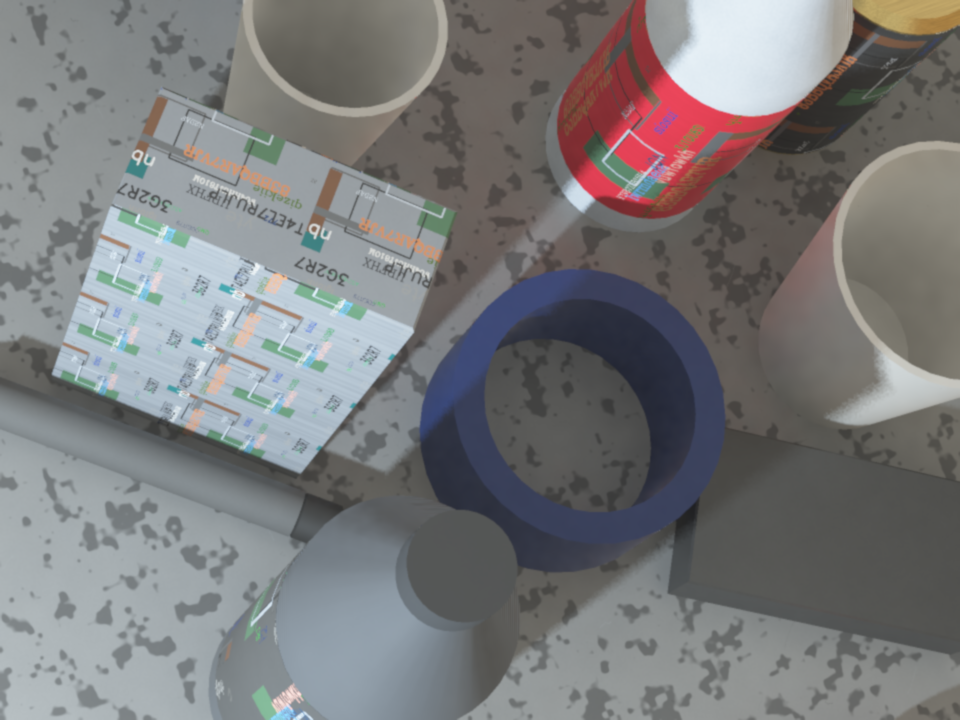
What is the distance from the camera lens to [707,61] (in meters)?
0.778

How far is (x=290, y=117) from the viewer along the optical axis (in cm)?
78.4

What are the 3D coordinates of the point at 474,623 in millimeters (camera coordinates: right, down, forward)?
(-1, 69, 634)

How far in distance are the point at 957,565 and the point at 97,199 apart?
1.102ft

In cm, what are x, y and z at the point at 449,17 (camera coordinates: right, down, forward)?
(-1.1, -12.9, 91.3)

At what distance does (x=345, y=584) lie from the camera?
66.6 cm

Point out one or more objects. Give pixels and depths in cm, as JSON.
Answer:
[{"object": "box", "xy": [247, 286], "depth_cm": 69.3}]

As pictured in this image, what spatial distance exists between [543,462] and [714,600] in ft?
0.258

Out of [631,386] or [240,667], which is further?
[631,386]

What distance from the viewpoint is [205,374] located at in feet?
2.542

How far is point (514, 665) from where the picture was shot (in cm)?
84.8

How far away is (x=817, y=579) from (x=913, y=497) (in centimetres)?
5.1

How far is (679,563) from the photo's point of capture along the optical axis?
864 millimetres

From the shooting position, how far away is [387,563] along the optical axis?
0.655m

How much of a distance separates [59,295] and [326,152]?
111 mm

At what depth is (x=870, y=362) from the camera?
81.8 cm

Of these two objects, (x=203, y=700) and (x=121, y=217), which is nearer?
(x=121, y=217)

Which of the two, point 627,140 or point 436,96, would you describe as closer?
point 627,140
